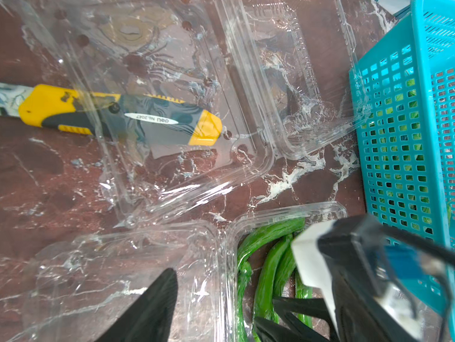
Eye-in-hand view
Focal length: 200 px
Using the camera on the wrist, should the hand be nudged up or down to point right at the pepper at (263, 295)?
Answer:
Down.
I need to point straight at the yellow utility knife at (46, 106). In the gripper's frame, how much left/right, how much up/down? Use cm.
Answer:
Left by 14.0cm; up by 5.8cm.
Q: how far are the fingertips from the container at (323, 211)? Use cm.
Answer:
19.3cm.
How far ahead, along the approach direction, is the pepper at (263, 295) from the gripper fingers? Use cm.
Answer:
6.6cm.
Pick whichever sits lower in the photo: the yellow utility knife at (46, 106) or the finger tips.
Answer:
The finger tips.
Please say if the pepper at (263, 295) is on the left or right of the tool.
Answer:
Right.
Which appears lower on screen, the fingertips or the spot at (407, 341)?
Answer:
The spot at (407, 341).
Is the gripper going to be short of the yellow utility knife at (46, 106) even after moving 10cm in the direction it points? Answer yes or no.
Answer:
No.
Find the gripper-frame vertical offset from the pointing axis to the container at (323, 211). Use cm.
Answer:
Down by 8.7cm.
